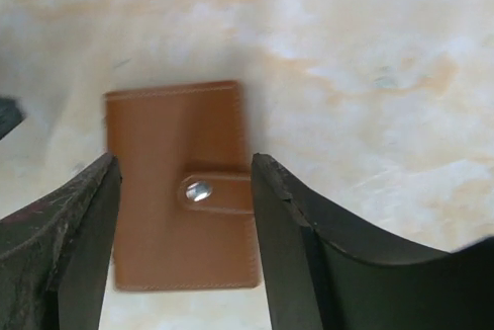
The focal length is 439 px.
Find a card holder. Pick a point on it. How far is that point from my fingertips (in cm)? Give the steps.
Where the fingertips would meet: at (187, 161), depth ≈ 14.9 cm
Card holder: at (164, 144), depth ≈ 22.4 cm
Forward = object depth − fingertip depth = 22.4 − 14.9 = 7.5 cm
Right of the fingertips ≈ -1.4 cm
Down from the fingertips ≈ 0.2 cm
Distance = √(forward² + right² + down²) = √(7.5² + (-1.4)² + 0.2²) = 7.6 cm
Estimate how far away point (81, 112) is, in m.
0.247
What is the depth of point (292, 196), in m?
0.102
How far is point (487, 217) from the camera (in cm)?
21.5
